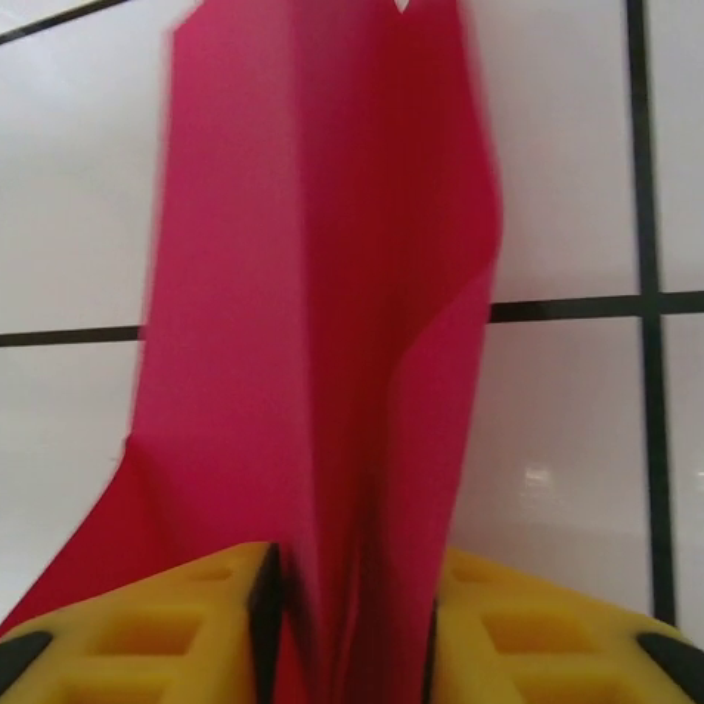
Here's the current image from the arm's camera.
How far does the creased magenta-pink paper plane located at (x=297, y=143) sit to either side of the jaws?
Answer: Left: 0.9 cm.
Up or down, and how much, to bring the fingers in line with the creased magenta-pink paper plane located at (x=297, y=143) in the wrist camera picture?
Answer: Up: 5.8 cm.
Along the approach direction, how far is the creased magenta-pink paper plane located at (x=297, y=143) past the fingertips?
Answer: 5.7 cm.
